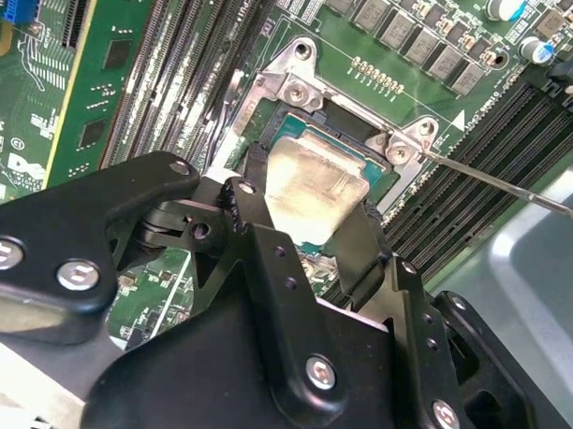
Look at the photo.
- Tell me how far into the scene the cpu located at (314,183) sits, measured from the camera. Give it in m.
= 0.145
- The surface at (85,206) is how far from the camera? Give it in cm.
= 7.4
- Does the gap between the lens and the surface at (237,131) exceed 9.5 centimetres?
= Yes.
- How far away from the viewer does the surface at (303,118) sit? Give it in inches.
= 5.4
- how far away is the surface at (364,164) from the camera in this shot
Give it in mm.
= 146
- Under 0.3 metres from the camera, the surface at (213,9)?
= Yes.
